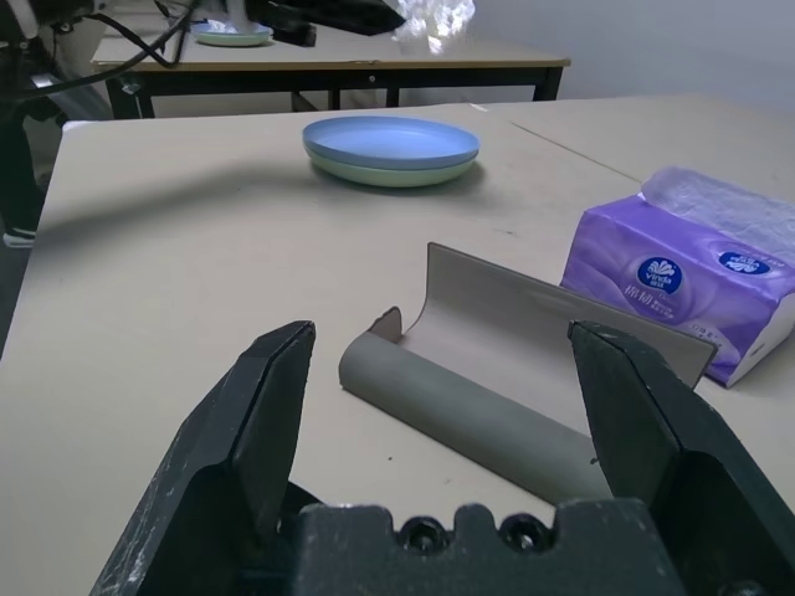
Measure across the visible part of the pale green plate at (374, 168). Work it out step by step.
Real size ≈ 14.5 cm
Opposite edges: (314, 164), (459, 175)
Size in pixels = √((459 − 314)² + (175 − 164)²) = 145 px
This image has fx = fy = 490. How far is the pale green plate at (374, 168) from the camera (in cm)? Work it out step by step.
Distance from the camera = focal length × real size / size in pixels = 490 × 14.5 / 145 = 49.0 cm
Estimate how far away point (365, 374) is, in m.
0.240
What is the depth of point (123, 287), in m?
0.312
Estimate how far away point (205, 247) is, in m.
0.362
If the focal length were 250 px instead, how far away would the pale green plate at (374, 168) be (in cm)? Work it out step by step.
Distance from the camera = focal length × real size / size in pixels = 250 × 14.5 / 145 = 25.0 cm
